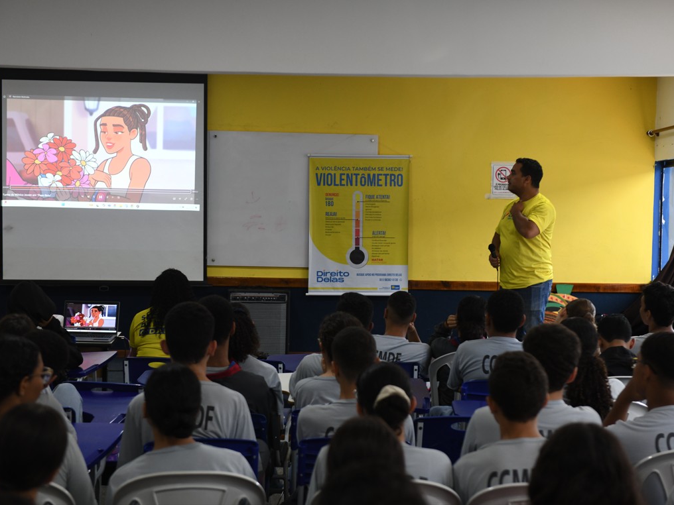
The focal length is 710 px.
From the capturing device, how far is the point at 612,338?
364 cm

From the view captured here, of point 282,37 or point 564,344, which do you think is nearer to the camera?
point 564,344

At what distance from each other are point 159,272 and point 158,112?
140cm

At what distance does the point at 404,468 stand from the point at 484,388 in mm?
1823

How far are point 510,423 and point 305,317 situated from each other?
15.2ft

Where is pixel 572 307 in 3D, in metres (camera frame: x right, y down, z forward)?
(1.38, 0.32, 4.14)

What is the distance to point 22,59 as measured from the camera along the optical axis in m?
5.14

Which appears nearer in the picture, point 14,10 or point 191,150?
point 14,10

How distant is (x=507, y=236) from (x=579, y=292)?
7.56 feet

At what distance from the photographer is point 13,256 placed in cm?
629

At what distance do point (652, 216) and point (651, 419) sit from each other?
15.9ft

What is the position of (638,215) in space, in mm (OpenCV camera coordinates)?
(2787, -346, 6546)

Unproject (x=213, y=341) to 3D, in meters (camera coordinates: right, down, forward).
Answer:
(-0.47, 0.34, 2.71)

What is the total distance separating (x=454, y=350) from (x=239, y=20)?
2.93 metres

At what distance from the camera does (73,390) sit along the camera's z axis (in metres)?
2.90

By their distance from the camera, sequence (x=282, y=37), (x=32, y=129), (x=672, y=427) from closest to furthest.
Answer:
(x=672, y=427)
(x=282, y=37)
(x=32, y=129)

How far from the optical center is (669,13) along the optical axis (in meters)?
5.06

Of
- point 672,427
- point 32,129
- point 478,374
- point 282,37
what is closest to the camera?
point 672,427

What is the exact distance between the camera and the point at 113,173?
20.6ft

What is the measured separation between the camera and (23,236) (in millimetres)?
6284

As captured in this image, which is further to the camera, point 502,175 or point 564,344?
point 502,175

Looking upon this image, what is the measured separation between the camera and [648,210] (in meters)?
6.54

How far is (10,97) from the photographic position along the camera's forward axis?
620cm
